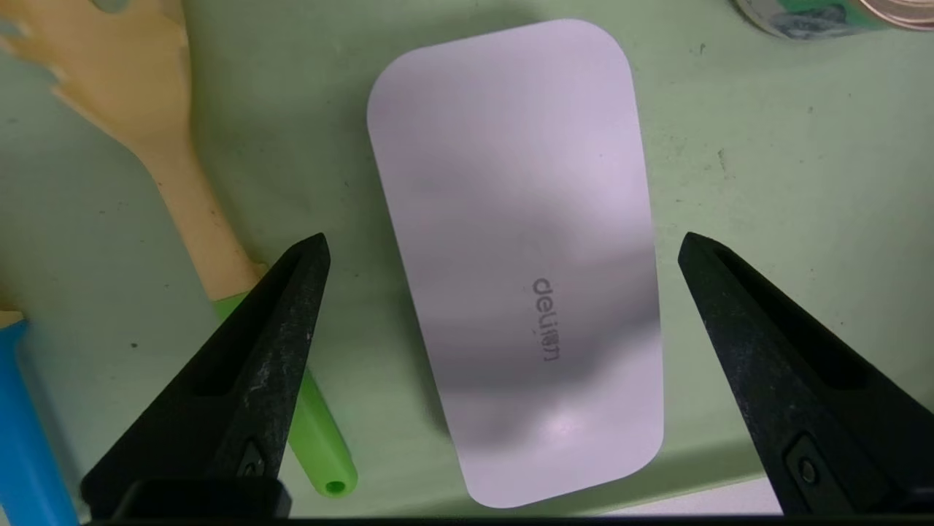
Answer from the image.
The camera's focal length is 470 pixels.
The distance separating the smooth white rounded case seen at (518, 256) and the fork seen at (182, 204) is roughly 0.084 m.
